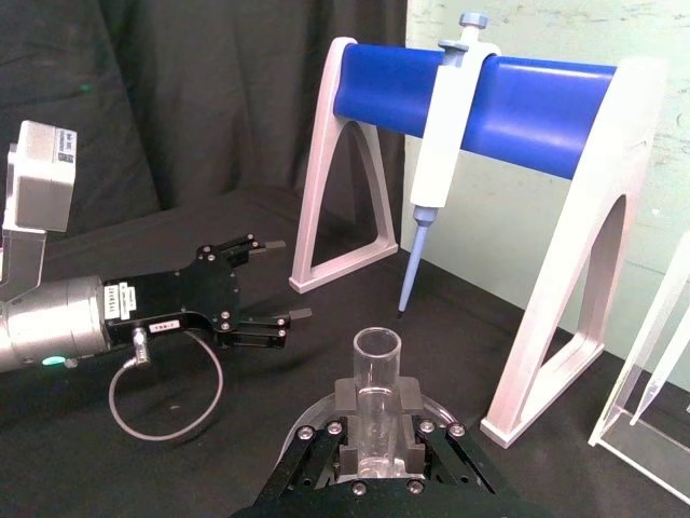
range to the surface at (x=210, y=165) ... 750 mm
depth to the surface at (x=624, y=247) ... 325 mm
distance from the surface at (x=149, y=399) to the surface at (x=617, y=234) ... 409 mm
Euclidean the surface at (x=307, y=375)–the surface at (x=505, y=145) ... 264 mm
camera depth of the surface at (x=617, y=234) ... 313 mm
the surface at (x=454, y=407)/the surface at (x=505, y=145) farther from lens ... The surface at (x=454, y=407)
